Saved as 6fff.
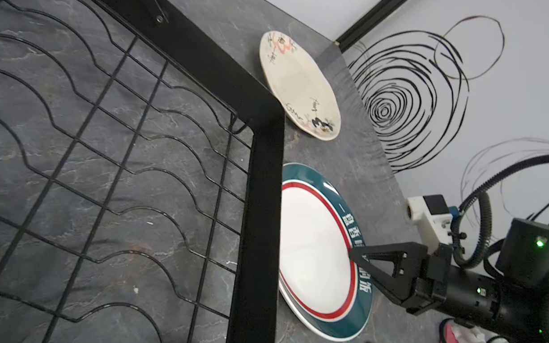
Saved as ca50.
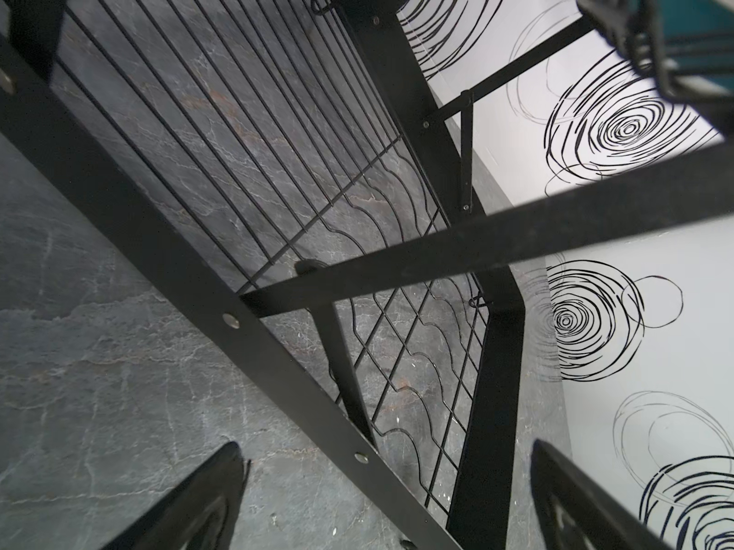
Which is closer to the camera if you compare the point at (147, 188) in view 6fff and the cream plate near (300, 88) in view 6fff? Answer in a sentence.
Out of the point at (147, 188) in view 6fff and the cream plate near (300, 88) in view 6fff, closest to the camera is the point at (147, 188) in view 6fff.

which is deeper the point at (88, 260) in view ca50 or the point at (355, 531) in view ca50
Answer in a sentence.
Between the point at (355, 531) in view ca50 and the point at (88, 260) in view ca50, the one that lies farther from the camera is the point at (355, 531) in view ca50.

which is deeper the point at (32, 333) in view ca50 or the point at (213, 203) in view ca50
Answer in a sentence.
Of the point at (32, 333) in view ca50 and the point at (213, 203) in view ca50, the one farther from the camera is the point at (213, 203) in view ca50.

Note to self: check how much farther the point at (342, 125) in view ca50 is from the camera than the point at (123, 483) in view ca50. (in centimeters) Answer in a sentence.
With the point at (123, 483) in view ca50 set to zero depth, the point at (342, 125) in view ca50 sits at 15.6 cm.

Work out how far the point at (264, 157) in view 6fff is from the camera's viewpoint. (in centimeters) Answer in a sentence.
The camera depth at the point at (264, 157) in view 6fff is 31.8 cm.

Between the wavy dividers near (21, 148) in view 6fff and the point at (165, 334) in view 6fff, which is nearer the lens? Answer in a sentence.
The nearer to the camera, of the point at (165, 334) in view 6fff and the wavy dividers near (21, 148) in view 6fff, is the wavy dividers near (21, 148) in view 6fff.

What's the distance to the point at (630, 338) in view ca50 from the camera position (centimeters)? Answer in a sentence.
By my estimate, the point at (630, 338) in view ca50 is 69.2 cm from the camera.

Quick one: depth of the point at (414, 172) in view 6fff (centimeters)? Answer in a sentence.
The z-distance from the camera to the point at (414, 172) in view 6fff is 76.1 cm.

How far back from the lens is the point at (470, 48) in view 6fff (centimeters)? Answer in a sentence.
The range from the camera to the point at (470, 48) in view 6fff is 71.7 cm.

